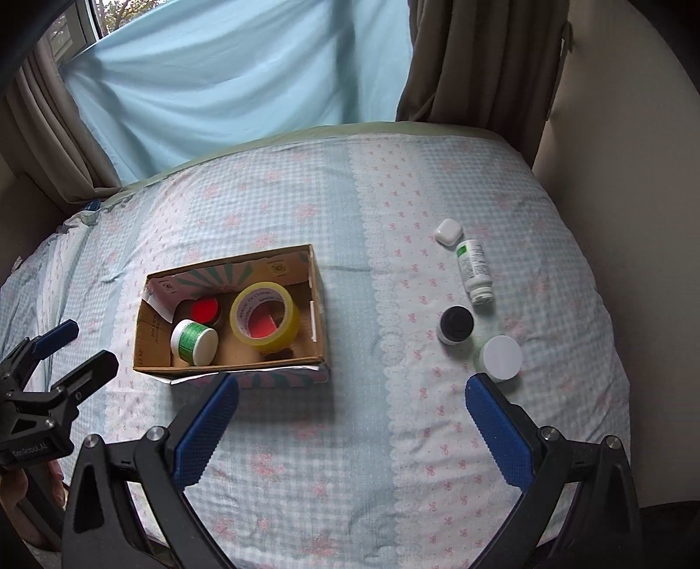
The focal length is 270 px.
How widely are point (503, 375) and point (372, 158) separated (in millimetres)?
539

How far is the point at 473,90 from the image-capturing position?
0.556 meters

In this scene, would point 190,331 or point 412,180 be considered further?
point 412,180

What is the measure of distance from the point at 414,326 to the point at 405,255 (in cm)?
13.1

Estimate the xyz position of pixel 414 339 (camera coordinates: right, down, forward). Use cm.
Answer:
(10.1, 6.1, 40.9)

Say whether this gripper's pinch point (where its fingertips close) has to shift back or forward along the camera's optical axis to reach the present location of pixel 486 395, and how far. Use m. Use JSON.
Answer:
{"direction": "back", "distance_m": 0.038}

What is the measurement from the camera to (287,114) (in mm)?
792

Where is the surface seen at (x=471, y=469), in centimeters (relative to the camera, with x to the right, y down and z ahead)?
(17.7, 24.7, 30.6)

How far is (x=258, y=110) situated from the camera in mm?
752

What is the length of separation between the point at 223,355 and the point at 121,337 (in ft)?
0.986

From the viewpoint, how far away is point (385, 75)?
2.222ft

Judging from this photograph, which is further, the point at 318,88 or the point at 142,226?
the point at 318,88

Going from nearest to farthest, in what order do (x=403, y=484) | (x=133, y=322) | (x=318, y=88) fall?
(x=403, y=484)
(x=133, y=322)
(x=318, y=88)

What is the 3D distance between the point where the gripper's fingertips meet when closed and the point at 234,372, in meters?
0.240

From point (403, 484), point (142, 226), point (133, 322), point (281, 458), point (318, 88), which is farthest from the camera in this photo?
point (318, 88)

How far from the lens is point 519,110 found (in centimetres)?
57.9

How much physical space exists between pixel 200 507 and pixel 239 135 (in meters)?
1.138

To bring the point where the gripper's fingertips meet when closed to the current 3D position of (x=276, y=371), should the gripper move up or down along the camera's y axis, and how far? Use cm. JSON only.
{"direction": "down", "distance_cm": 5.4}

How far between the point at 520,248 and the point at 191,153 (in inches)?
46.92

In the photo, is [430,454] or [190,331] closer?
[430,454]

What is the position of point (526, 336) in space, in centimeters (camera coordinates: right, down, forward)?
(30.3, 6.2, 38.7)

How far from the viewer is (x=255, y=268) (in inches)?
15.53

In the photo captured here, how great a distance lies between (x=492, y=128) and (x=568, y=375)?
0.796 meters

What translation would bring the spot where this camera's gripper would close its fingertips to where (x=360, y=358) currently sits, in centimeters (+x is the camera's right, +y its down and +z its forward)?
(1.4, 5.2, 27.5)

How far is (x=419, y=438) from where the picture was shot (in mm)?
342

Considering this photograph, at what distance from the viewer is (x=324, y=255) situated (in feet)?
1.565

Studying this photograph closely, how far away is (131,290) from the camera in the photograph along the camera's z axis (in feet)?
1.590
